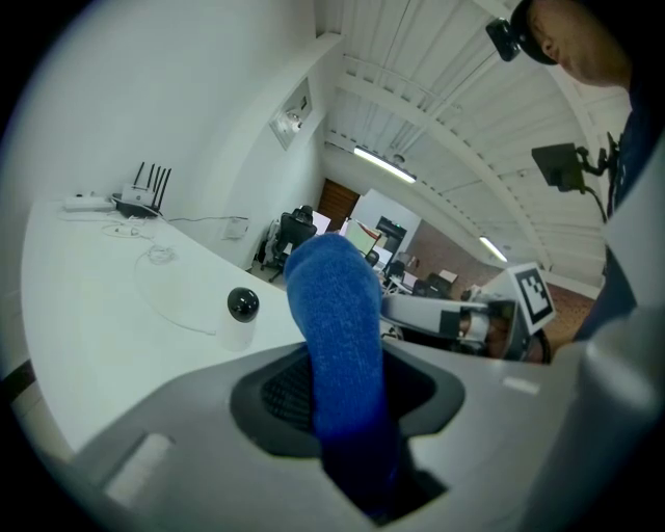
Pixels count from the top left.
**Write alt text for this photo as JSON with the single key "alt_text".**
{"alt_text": "Fisheye view of a gripper with a blue fabric item in front of it, beside a white table in a bright room with a person at the right."}

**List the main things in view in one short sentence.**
A blue fuzzy sock-like item, a white table, a shiny black rounded object, a white device with black antennas, an office chair and a person in a cap are in view.

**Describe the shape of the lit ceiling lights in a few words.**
Long, straight and narrow

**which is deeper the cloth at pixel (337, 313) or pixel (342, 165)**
pixel (342, 165)

